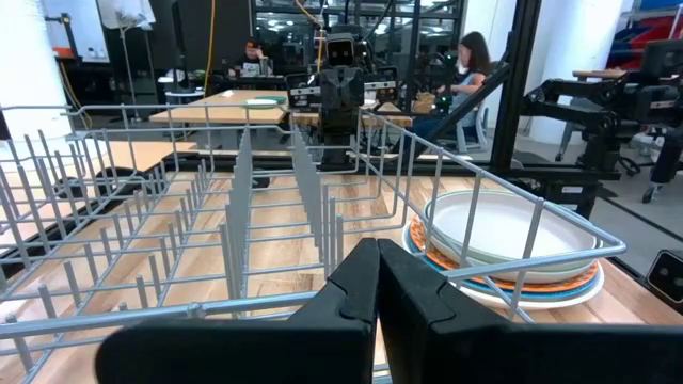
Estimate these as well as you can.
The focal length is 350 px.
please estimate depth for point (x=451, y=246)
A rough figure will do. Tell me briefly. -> Depth: 14in.
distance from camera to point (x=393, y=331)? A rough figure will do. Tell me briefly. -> Somewhere near 3in.
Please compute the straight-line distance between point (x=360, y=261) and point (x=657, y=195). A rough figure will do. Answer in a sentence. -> It's about 124in.
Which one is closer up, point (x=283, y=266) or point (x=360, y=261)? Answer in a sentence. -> That's point (x=360, y=261).
